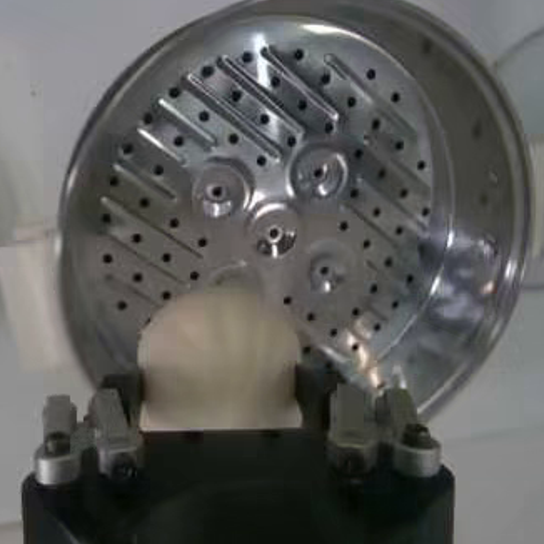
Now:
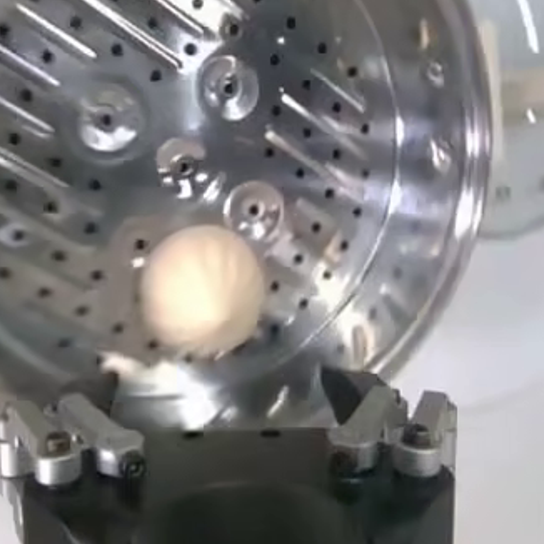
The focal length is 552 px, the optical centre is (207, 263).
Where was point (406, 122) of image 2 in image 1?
[460, 210]
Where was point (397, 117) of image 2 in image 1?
[454, 206]
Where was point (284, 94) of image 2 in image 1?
[363, 180]
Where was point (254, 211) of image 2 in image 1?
[324, 271]
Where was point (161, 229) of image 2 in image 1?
[249, 280]
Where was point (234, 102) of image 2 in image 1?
[321, 184]
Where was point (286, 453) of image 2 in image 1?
on the gripper
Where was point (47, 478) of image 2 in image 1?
on the gripper
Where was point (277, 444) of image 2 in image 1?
on the gripper
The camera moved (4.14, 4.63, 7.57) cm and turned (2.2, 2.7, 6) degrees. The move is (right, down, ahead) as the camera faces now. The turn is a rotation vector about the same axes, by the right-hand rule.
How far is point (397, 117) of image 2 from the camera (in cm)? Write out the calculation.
In image 1: (454, 206)
Lens distortion: small
Without the rotation = (454, 206) rotated by (-2.2, -2.7, -6) degrees = (417, 205)
Disparity in y = 205 - 117 = 88 px
Pixels from centre = 205 - 263 = -58 px
Depth = (focal length × move down - pixels from centre × move ahead) / disparity = (552 × 4.63 - (-58) × 7.57) / 88 = (2555.76 - (-439.06)) / 88 = 2994.82 / 88 = 34.0 cm
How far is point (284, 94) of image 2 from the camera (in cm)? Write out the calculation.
In image 1: (363, 180)
Lens distortion: small
Without the rotation = (363, 180) rotated by (-2.2, -2.7, -6) degrees = (326, 188)
Disparity in y = 188 - 94 = 94 px
Pixels from centre = 188 - 263 = -75 px
Depth = (focal length × move down - pixels from centre × move ahead) / disparity = (552 × 4.63 - (-75) × 7.57) / 94 = (2555.76 - (-567.75)) / 94 = 3123.51 / 94 = 33.2 cm
